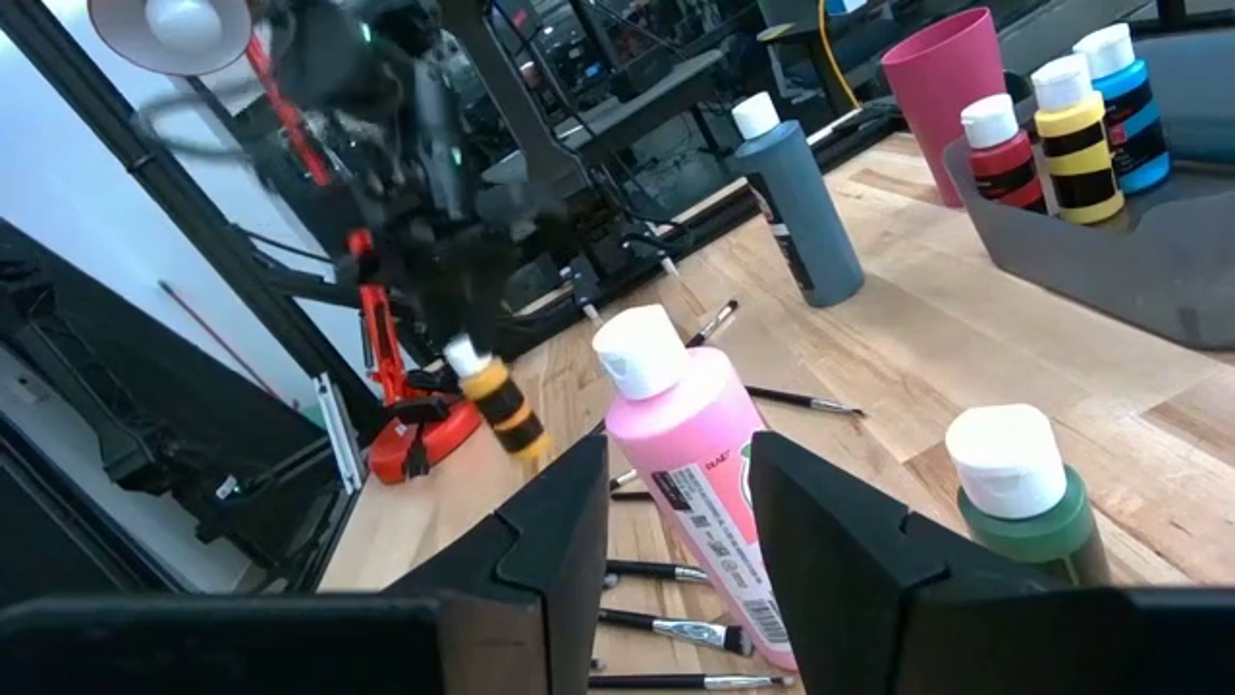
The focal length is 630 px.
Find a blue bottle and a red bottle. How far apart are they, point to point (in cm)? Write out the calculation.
Blue bottle: pixel (1116, 68), depth ≈ 37.8 cm
Red bottle: pixel (1000, 151), depth ≈ 38.0 cm
Gap in the image plane ≈ 8.6 cm
Depth gap = 38.0 - 37.8 = 0.2 cm
Total distance = √(gap in the image plane² + depth gap²) = √(8.6² + 0.2²) = 8.6 cm
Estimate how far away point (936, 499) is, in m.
0.292
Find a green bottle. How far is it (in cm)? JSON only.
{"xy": [1023, 500], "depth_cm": 16.7}
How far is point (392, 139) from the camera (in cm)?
40.1
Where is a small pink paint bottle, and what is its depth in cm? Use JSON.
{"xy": [684, 421], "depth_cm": 20.1}
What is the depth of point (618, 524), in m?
0.404
